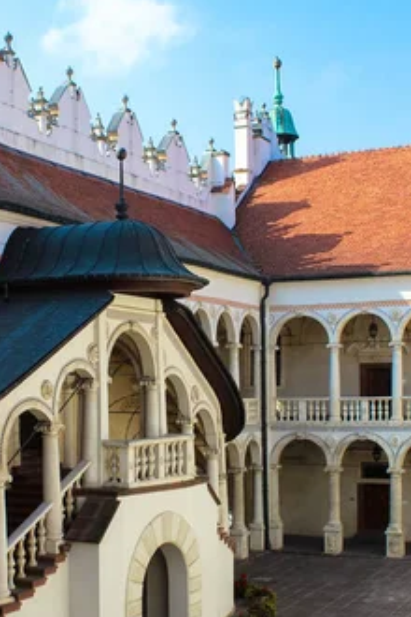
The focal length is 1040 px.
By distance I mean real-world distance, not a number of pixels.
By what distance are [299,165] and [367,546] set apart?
1303 cm

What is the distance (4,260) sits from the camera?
58.7 feet

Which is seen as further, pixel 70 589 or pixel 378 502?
pixel 378 502

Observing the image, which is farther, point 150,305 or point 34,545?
point 150,305

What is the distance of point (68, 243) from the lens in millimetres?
17697

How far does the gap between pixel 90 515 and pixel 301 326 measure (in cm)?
1776

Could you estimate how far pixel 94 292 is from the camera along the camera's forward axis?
16907 millimetres

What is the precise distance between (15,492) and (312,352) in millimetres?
16859

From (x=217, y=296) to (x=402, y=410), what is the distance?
626 centimetres

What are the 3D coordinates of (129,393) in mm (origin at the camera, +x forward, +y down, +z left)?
(21777, 1781, 1586)

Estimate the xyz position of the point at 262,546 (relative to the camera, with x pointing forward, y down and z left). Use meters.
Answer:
(30.27, 6.98, -1.68)

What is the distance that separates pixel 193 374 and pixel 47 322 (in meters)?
4.84

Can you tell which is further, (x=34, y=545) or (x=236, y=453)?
(x=236, y=453)

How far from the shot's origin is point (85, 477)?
16.9 m

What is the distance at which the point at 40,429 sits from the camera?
15554 mm

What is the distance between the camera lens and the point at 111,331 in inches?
683

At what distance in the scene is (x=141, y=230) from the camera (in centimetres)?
1771

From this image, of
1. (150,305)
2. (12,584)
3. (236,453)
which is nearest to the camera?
(12,584)

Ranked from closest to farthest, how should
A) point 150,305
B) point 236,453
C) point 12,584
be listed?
point 12,584 < point 150,305 < point 236,453

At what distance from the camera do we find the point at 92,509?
53.0ft

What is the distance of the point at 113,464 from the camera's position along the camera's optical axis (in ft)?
55.2

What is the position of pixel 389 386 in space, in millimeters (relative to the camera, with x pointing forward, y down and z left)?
(32316, 2394, -5643)

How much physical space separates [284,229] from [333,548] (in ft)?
32.5
